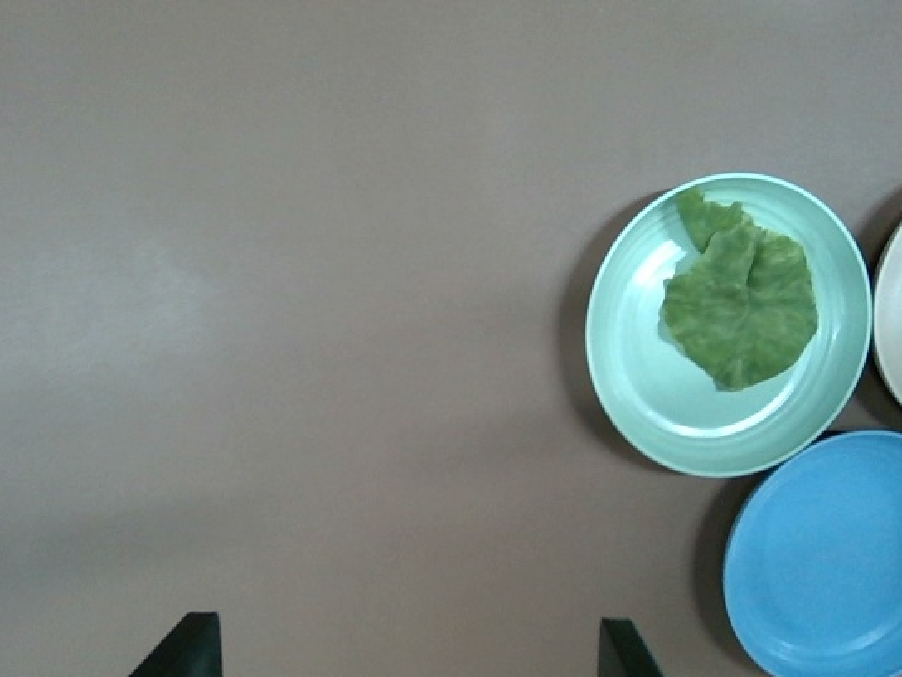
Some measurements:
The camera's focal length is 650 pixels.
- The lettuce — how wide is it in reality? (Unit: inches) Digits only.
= 4.2
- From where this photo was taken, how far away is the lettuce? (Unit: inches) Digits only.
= 16.6
